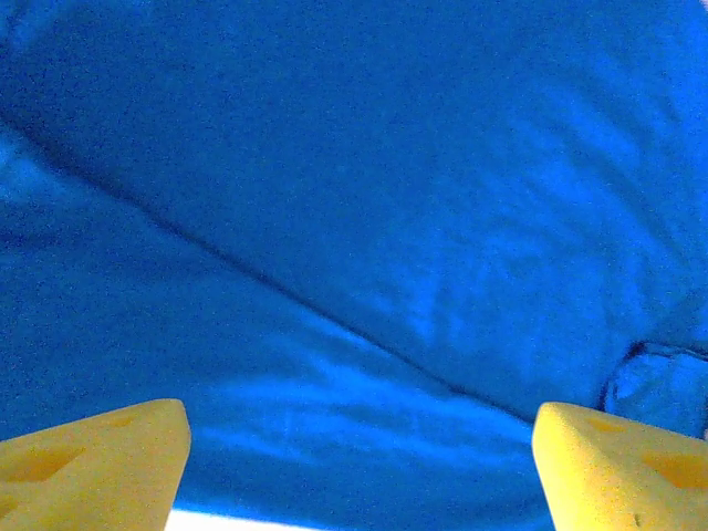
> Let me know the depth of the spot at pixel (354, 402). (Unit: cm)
21.5cm
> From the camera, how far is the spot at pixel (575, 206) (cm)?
25.4cm
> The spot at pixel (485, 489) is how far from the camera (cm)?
28.8cm
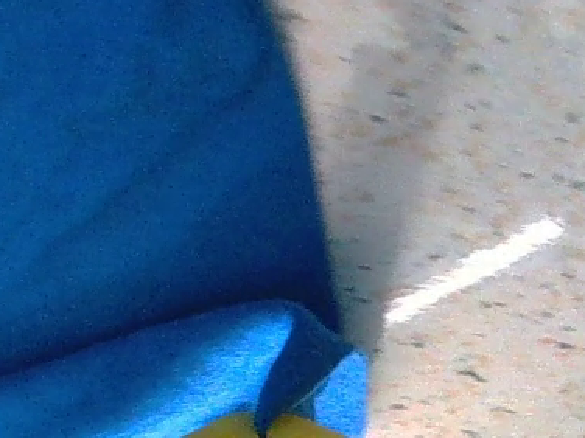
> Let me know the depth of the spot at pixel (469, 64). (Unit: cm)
12.0cm
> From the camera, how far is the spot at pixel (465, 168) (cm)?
12.9cm
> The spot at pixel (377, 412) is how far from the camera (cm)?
16.0cm
